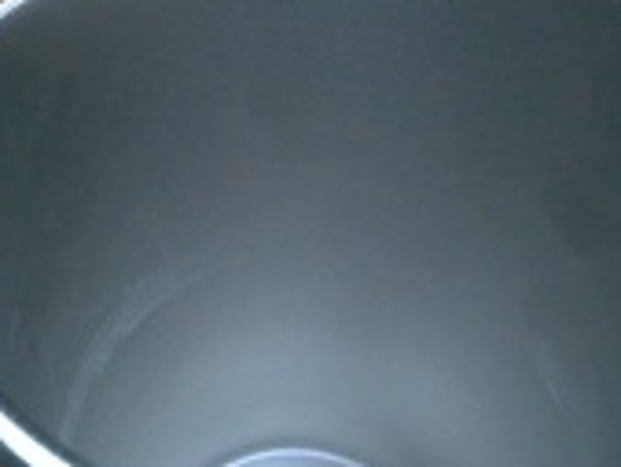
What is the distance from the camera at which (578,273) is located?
0.099 metres

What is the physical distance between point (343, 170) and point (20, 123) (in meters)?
0.048

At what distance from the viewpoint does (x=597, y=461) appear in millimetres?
96

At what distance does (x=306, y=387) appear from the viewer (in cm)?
15.0

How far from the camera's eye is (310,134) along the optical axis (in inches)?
4.20

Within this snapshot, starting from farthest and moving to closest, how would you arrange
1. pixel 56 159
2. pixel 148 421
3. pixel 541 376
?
pixel 148 421
pixel 541 376
pixel 56 159

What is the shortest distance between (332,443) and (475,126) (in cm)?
7.9

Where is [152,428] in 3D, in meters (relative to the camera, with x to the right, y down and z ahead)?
(-0.026, 0.032, 0.132)

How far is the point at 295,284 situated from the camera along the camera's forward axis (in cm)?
13.0

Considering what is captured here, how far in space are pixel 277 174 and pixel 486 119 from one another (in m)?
0.030

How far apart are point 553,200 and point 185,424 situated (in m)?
0.076

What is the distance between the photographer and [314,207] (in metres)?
0.118

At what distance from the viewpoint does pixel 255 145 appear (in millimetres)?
106

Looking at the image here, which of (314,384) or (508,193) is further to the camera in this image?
(314,384)

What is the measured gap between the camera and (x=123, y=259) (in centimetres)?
10.4

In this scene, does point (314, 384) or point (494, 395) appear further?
point (314, 384)

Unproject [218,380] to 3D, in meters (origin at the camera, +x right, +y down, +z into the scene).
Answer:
(-0.016, 0.025, 0.141)

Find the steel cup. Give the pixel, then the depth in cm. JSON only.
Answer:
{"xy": [387, 262], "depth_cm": 12.4}
